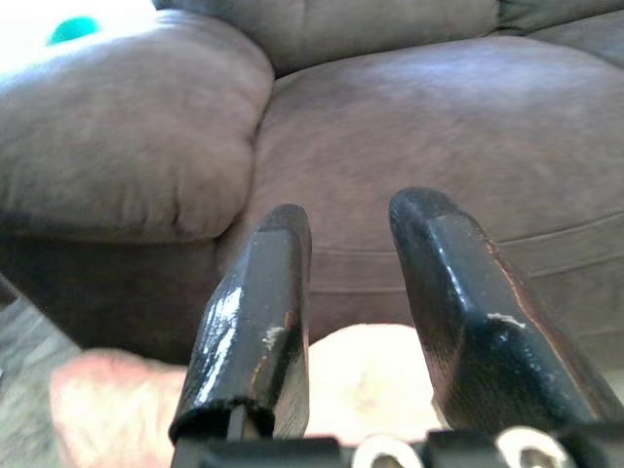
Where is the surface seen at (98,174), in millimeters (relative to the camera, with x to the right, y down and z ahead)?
(-158, -39, 297)

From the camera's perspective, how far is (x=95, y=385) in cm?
41.1

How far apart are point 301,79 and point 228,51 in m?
0.135

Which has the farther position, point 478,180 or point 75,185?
point 478,180

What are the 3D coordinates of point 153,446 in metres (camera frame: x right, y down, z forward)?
(-0.146, 0.210, 0.370)

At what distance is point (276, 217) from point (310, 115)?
0.438m

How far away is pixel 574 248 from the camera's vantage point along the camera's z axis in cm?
36.9

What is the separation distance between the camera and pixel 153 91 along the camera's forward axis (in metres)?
0.361

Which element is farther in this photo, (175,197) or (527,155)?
(527,155)

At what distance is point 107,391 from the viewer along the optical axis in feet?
1.335

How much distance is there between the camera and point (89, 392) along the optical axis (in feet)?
1.334

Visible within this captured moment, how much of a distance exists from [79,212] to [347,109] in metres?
0.321

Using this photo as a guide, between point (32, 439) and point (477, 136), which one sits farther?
point (32, 439)

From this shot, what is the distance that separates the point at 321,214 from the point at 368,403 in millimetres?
181

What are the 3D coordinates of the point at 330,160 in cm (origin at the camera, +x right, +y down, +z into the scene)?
(2.4, -6.9, 41.9)

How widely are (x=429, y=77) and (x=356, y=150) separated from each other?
0.603 feet

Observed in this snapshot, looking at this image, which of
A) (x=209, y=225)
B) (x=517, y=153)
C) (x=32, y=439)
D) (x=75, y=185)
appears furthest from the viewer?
(x=32, y=439)

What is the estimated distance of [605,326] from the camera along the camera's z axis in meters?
0.428

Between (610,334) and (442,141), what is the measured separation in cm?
29.9

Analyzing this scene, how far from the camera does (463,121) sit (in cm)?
42.2

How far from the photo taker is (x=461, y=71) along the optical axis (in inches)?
20.22

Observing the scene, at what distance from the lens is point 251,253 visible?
0.068 meters

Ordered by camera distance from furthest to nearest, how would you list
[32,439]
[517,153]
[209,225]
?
[32,439], [517,153], [209,225]
